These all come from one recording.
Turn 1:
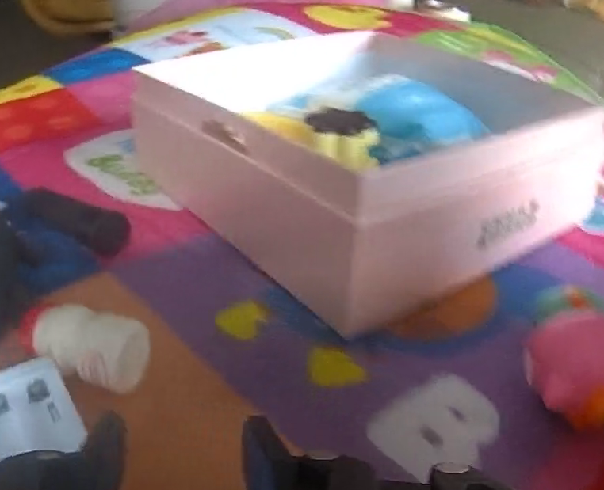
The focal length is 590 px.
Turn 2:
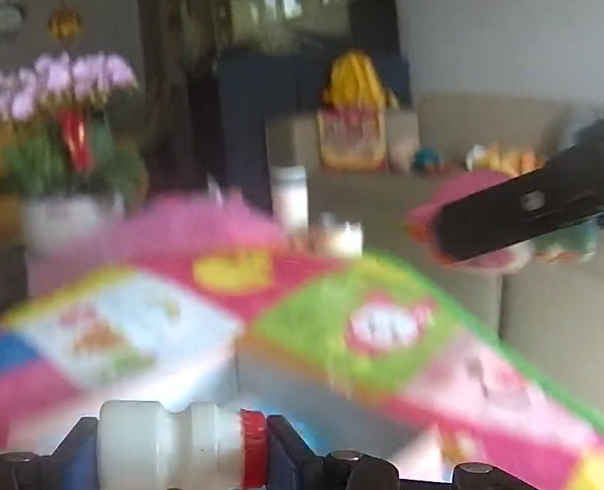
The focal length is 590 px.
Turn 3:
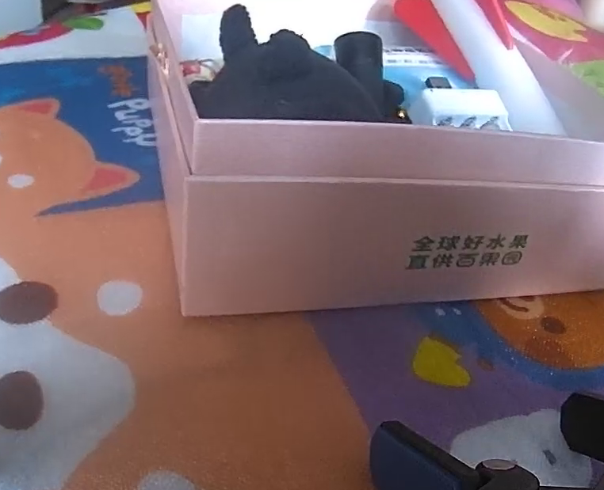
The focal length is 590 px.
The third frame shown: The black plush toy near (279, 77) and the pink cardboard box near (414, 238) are 73 mm apart.
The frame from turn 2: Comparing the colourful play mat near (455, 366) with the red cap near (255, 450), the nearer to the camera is the red cap.
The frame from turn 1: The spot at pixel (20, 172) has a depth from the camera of 358 mm.
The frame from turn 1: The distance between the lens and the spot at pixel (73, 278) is 258 mm.
